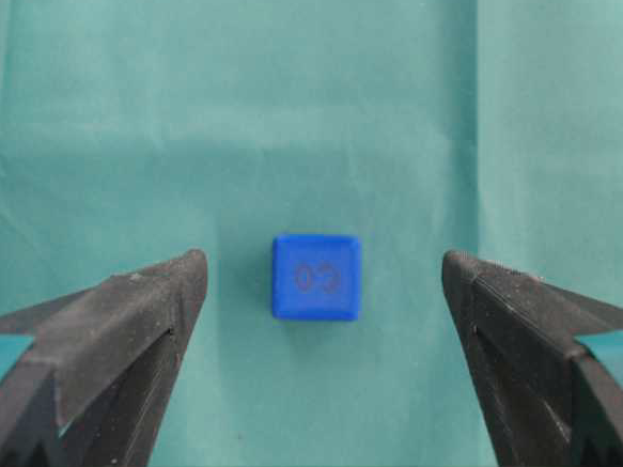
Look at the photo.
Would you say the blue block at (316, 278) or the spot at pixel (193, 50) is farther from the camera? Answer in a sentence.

The spot at pixel (193, 50), it's more distant.

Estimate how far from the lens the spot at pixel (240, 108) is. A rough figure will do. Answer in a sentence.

It's 35 centimetres away.

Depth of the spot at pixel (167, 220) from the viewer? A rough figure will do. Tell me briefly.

Roughly 34 centimetres from the viewpoint.

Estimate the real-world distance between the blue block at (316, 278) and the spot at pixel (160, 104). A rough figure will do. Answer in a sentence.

The distance is about 13 centimetres.

